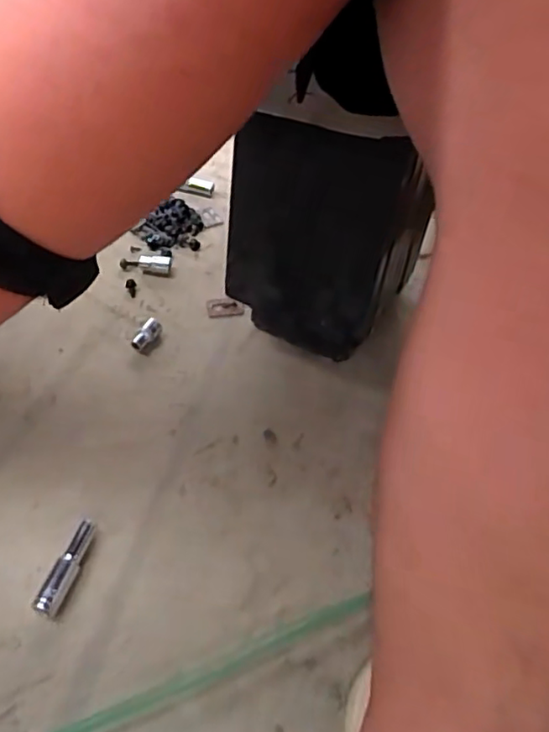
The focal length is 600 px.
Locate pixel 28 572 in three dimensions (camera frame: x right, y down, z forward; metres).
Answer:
(-0.212, 0.173, 0.509)

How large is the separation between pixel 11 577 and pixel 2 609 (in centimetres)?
2.6

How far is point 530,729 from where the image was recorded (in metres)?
0.220

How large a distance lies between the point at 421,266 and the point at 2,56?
2.055ft

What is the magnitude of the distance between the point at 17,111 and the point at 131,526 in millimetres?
450

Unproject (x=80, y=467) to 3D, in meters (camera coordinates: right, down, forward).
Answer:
(-0.188, 0.094, 0.567)

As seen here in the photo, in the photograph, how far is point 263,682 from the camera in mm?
475

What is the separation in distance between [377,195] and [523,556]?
0.392 m

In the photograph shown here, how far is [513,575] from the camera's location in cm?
17.5

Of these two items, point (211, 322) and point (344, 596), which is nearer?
point (344, 596)

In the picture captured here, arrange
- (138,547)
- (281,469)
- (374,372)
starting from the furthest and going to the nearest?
1. (374,372)
2. (281,469)
3. (138,547)

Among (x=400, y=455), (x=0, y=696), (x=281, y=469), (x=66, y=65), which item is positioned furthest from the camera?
(x=281, y=469)

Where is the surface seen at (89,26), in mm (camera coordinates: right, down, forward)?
(-44, -81, 130)

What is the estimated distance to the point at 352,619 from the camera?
0.498 meters

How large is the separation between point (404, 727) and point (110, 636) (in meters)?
0.277

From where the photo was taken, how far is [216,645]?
49.2 centimetres

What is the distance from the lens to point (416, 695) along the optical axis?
0.860 ft

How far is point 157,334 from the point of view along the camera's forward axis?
66.6 cm

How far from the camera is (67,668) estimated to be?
18.34 inches

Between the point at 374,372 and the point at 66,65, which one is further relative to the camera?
the point at 374,372

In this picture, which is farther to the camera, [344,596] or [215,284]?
[215,284]

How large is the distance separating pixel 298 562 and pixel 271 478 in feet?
0.262

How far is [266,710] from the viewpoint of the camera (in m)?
0.463
